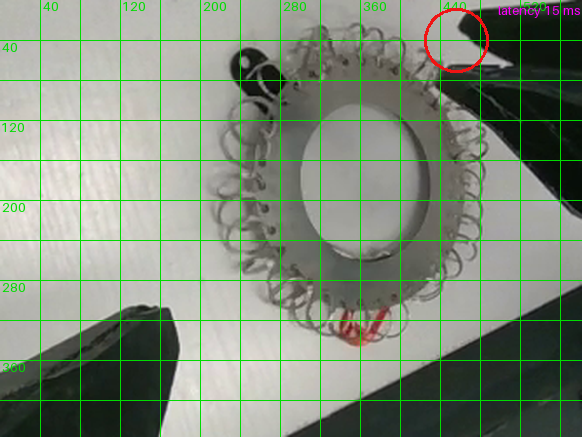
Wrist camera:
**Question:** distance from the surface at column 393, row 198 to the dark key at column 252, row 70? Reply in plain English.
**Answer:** Approximately 4.1in.

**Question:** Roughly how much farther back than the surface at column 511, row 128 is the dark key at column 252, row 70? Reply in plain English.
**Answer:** Roughly 4.1in.

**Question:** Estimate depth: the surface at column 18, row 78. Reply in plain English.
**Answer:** I'd estimate 12.7in.

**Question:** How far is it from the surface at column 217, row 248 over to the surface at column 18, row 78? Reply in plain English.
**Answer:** Around 4.4in, point to point.

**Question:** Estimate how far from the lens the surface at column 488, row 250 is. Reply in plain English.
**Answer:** I'd estimate 17.6in.

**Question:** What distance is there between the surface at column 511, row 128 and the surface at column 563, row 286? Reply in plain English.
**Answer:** approx 9.8in

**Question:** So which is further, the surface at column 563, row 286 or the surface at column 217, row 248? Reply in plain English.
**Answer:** The surface at column 563, row 286, by depth.

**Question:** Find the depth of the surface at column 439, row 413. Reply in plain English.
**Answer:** Approximately 17.1in.

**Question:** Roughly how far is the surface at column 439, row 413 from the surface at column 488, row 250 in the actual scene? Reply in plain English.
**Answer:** Looks like 4.0in.

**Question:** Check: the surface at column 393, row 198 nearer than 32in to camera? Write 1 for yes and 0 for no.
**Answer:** 1

